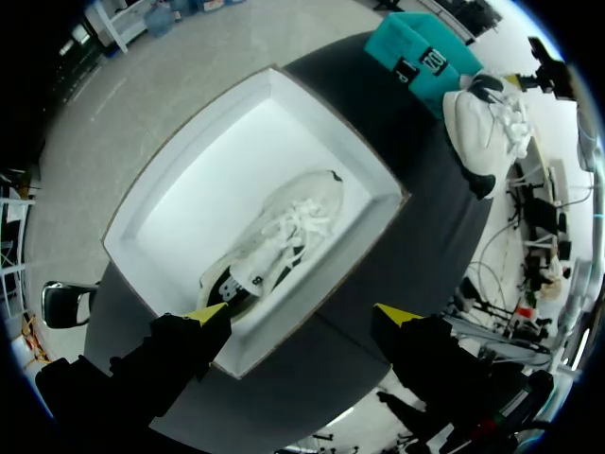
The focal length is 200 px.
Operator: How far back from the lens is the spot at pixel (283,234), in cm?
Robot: It's roughly 23.9 cm from the lens.
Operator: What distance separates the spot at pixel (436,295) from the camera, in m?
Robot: About 0.410 m.
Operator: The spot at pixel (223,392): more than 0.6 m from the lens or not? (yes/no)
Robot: No
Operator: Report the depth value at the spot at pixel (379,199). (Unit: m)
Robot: That's 0.334 m.
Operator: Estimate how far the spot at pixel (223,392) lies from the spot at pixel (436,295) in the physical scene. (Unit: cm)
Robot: Around 56.6 cm.
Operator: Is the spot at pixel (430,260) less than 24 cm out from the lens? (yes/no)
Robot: No
